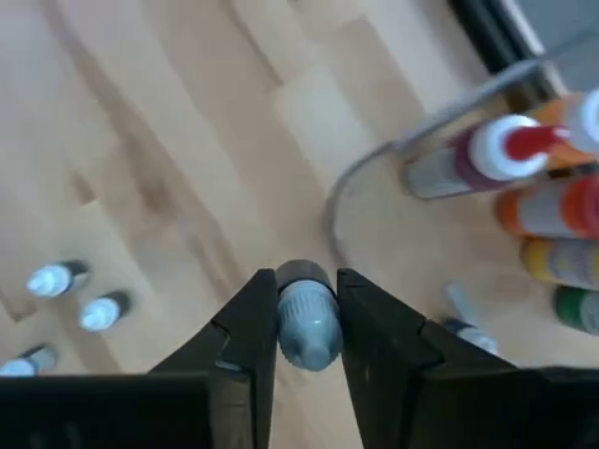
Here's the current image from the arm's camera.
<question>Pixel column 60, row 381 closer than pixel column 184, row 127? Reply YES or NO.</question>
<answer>YES</answer>
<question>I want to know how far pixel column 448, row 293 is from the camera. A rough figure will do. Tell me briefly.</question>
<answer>Close to 28 centimetres.</answer>
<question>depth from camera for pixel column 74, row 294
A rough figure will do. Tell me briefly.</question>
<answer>26 centimetres, roughly.</answer>
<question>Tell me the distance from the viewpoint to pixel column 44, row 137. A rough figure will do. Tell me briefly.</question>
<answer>Approximately 26 centimetres.</answer>
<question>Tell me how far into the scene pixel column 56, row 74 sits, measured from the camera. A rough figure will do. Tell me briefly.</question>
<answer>Approximately 26 centimetres.</answer>
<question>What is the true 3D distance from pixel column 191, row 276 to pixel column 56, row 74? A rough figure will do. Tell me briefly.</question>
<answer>Straight line: 16 centimetres.</answer>
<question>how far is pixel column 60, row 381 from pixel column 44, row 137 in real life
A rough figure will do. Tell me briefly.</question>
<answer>About 28 centimetres, straight-line.</answer>
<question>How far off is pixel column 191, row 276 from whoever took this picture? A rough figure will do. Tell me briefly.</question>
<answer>About 26 centimetres from the camera.</answer>
